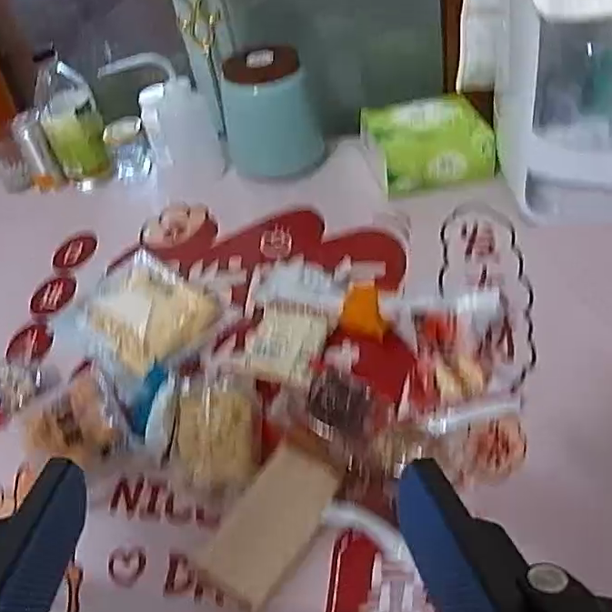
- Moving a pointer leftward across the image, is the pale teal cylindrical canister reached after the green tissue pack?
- Yes.
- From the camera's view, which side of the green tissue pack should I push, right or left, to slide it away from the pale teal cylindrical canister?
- Left.
